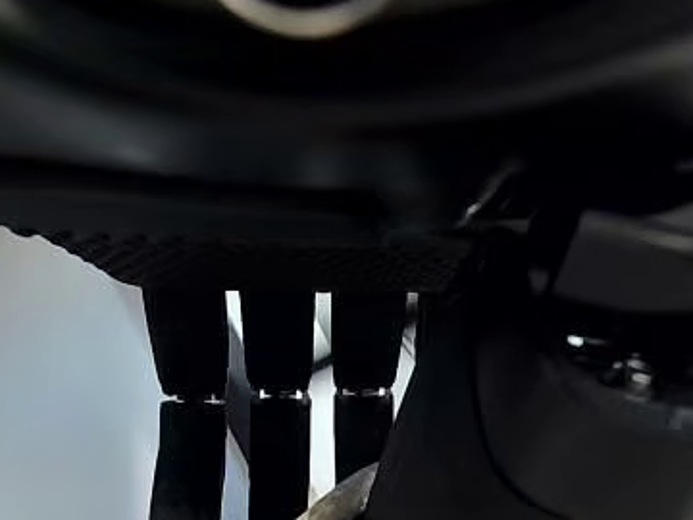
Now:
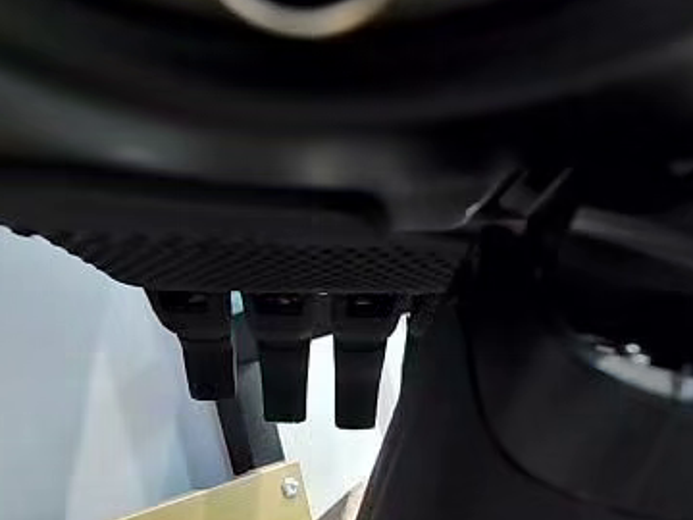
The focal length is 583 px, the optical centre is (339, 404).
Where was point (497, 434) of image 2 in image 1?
on the gripper
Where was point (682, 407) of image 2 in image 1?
on the gripper
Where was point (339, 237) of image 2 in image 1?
on the gripper
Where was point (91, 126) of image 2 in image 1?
on the gripper
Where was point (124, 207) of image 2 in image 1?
on the gripper
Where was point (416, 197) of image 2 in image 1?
on the gripper
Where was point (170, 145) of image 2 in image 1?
on the gripper
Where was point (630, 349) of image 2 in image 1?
on the gripper
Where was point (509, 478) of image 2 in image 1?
on the gripper
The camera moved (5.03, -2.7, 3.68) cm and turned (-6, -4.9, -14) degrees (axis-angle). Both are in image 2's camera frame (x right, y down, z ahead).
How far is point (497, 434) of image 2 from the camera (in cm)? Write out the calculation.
In image 1: it moves with the camera, so can't triangulate
Depth ≈ 6.3 cm
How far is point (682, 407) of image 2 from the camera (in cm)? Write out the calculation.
In image 1: it moves with the camera, so can't triangulate
Depth ≈ 5.6 cm
